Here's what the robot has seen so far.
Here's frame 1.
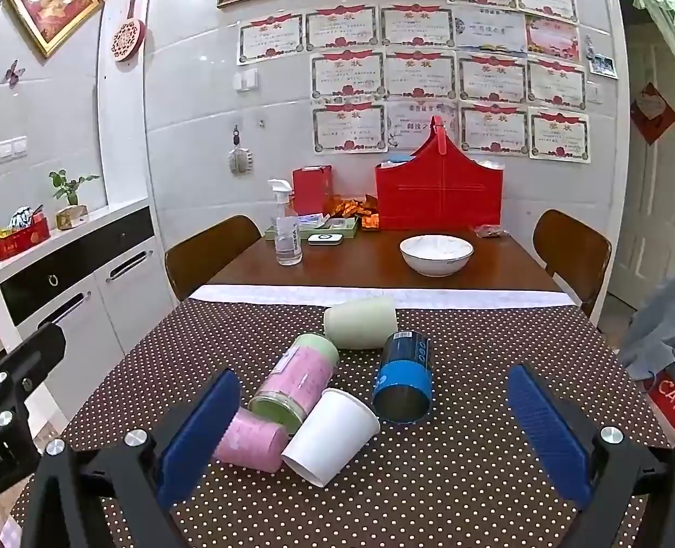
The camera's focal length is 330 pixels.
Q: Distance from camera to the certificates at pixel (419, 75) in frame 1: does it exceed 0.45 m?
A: yes
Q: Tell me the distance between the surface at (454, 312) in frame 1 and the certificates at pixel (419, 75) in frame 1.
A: approximately 0.911 m
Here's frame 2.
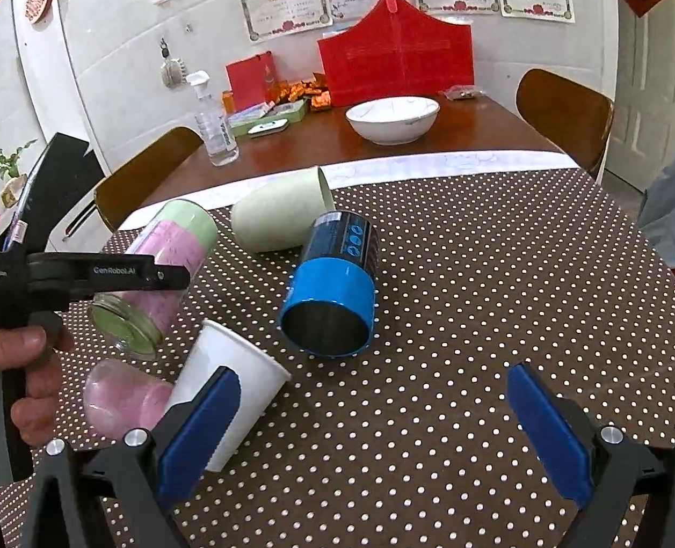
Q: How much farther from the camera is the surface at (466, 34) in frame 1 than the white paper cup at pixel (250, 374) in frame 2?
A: 0.714 m
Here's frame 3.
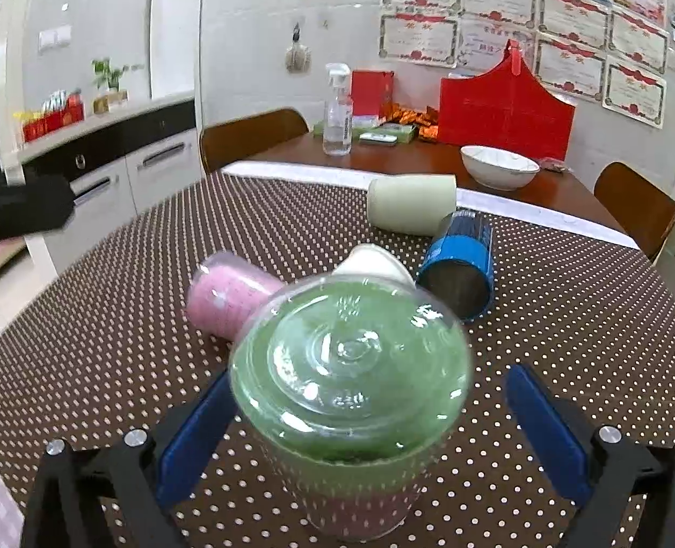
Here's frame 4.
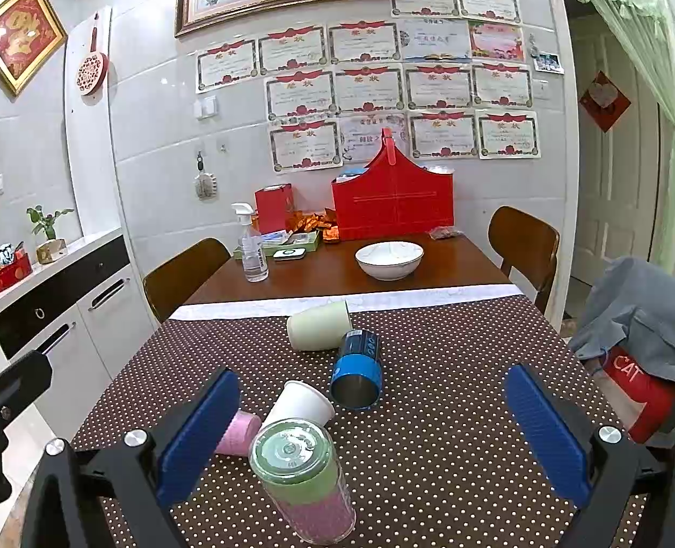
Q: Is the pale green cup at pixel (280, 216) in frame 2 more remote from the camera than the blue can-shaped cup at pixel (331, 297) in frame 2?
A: yes
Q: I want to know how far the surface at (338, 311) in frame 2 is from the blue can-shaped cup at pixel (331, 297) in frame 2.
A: approximately 0.018 m
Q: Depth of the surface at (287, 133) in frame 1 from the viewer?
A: approximately 1.198 m
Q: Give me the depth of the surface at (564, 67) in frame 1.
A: approximately 0.861 m
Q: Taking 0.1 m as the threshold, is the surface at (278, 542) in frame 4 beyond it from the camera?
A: yes
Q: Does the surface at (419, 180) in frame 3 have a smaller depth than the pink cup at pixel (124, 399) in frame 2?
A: no
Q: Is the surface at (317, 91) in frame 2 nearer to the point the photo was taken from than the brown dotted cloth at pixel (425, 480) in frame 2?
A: no
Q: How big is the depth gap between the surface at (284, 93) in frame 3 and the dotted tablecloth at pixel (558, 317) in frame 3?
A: approximately 0.905 m
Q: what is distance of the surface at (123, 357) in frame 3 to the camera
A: approximately 0.243 m
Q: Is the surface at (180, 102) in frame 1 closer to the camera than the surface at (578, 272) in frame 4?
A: yes
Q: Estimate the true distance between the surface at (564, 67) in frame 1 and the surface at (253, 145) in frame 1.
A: approximately 1.282 m
